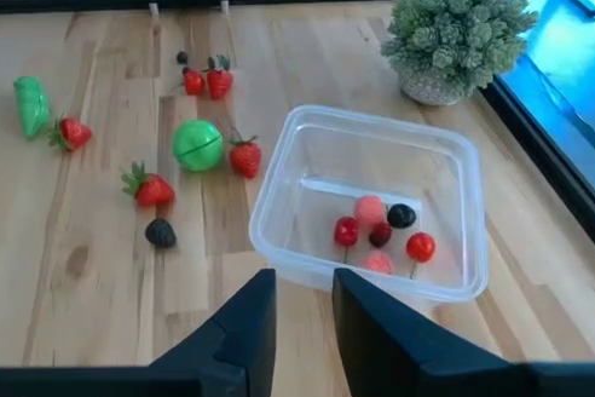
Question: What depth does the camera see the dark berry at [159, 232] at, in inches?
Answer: About 13.3 in.

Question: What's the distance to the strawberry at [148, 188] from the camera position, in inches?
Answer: Estimated at 14.0 in.

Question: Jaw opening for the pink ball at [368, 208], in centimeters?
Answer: I'd put it at 2.7 cm.

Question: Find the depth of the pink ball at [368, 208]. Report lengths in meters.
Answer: Around 0.359 m.

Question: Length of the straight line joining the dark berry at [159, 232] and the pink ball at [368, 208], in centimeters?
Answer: Straight line: 18.7 cm.

